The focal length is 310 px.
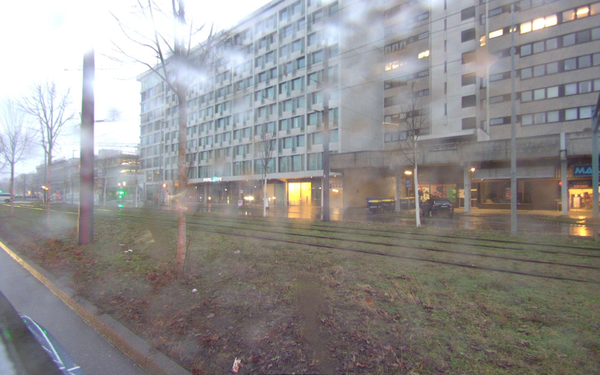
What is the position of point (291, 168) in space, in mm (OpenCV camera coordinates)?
(-594, -2592, 46783)

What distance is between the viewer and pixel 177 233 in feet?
37.4

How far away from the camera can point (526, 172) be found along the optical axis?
92.5 ft

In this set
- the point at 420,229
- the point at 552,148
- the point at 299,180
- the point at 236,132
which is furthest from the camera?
the point at 236,132

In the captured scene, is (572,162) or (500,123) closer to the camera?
(572,162)

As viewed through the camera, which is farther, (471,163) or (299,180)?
(299,180)

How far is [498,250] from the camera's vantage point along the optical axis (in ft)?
26.0

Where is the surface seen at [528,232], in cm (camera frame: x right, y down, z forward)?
(916, 174, 1224)

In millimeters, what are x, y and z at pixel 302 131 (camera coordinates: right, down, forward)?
(993, -7718, 45222)

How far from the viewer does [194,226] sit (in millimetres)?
13838

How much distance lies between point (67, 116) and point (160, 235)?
634 cm

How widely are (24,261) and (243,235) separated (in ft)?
19.0

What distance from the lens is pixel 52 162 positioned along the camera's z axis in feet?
39.7

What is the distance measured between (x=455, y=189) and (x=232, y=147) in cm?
3653

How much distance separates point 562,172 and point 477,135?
28.5 ft

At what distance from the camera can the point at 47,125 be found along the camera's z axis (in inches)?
462

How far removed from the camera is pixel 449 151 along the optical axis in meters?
30.9

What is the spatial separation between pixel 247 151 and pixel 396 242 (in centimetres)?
4685

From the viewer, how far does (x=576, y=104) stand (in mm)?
34398

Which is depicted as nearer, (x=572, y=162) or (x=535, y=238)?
(x=535, y=238)

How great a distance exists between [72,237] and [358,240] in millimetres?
9248

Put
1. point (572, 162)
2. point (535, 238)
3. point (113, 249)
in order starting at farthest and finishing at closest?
point (572, 162) > point (535, 238) > point (113, 249)

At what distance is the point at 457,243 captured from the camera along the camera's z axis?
879 centimetres
